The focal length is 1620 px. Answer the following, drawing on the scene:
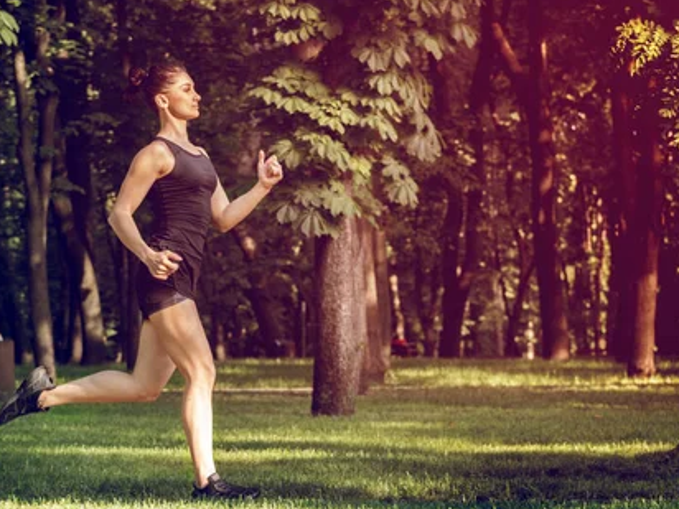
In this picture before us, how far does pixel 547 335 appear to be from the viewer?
38863mm

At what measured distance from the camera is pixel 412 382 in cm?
2808

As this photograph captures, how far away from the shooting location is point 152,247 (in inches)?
374

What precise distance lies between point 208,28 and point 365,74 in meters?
12.4

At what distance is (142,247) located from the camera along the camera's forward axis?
9.04 m

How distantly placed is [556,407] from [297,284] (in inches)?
1139

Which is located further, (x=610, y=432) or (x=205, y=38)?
(x=205, y=38)

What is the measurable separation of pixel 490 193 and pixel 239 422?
32074 millimetres

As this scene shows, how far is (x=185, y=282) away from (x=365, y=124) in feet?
26.7

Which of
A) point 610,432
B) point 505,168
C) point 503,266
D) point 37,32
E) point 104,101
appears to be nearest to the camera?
point 610,432

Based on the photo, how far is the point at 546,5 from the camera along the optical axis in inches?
1343

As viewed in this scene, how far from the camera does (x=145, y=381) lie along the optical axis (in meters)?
9.63

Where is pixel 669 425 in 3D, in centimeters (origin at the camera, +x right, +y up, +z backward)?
(347, -180, -1707)

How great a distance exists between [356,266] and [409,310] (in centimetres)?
4530

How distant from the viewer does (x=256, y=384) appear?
2769 cm

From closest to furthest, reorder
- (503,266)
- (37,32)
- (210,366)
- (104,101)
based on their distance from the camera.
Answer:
1. (210,366)
2. (37,32)
3. (104,101)
4. (503,266)

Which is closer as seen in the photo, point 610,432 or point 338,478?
point 338,478

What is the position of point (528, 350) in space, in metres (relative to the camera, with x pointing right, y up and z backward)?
(7.21, -3.65, -61.93)

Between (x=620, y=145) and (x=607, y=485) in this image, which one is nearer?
(x=607, y=485)

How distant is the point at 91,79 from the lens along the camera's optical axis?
29179mm

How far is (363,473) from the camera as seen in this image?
11926 mm

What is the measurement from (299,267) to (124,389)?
40.2 metres

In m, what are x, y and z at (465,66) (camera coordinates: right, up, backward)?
(3.43, 5.11, -44.10)
